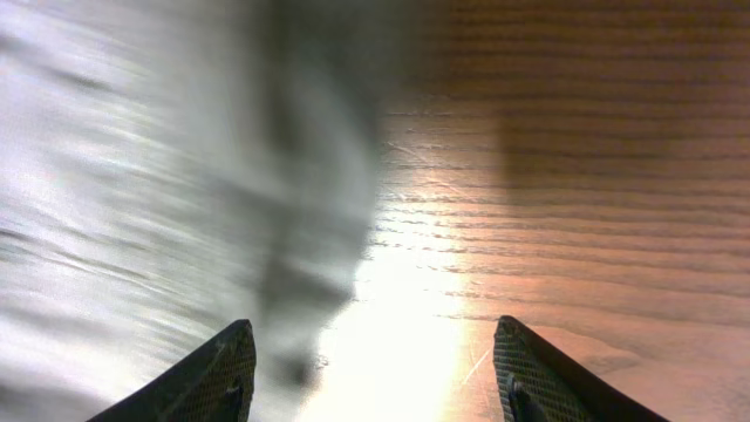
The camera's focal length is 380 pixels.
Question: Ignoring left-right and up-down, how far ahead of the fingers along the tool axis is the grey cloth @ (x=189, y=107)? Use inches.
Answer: approx. 1.9 inches

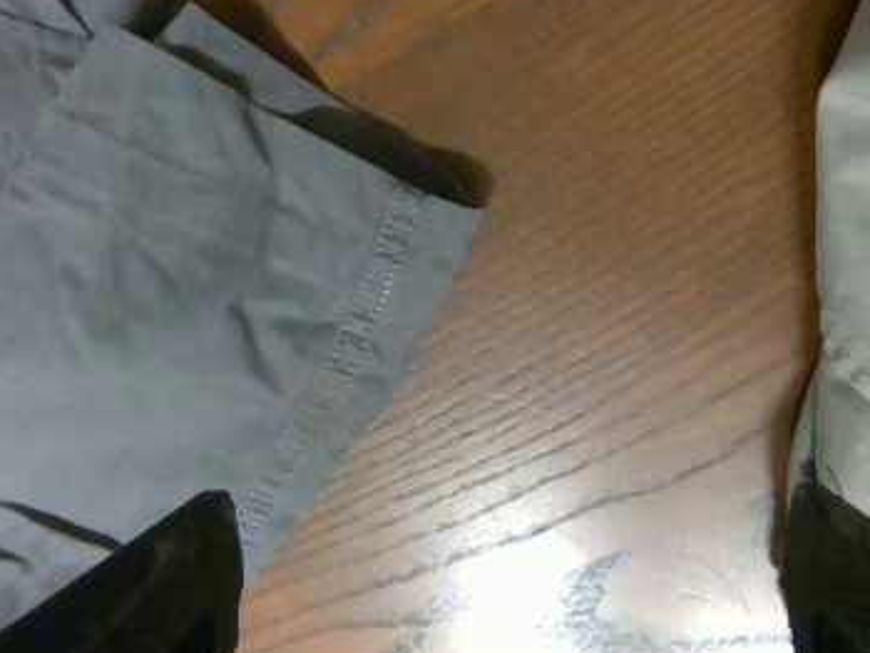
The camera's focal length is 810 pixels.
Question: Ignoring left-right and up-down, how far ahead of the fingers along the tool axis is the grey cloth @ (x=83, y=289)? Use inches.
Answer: approx. 7.3 inches

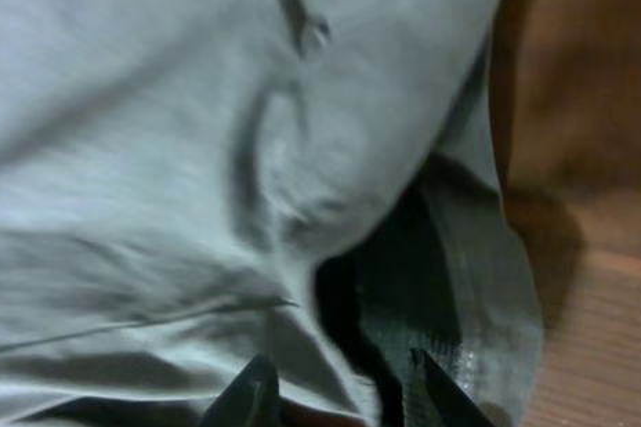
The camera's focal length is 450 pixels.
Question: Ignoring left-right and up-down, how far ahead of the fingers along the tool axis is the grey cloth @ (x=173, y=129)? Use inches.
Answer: approx. 3.0 inches

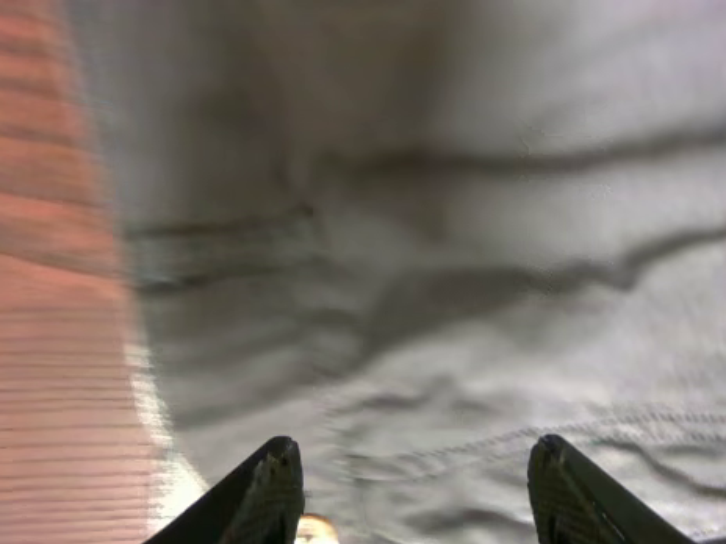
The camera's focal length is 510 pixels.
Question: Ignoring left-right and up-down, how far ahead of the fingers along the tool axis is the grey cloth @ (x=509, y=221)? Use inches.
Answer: approx. 2.9 inches

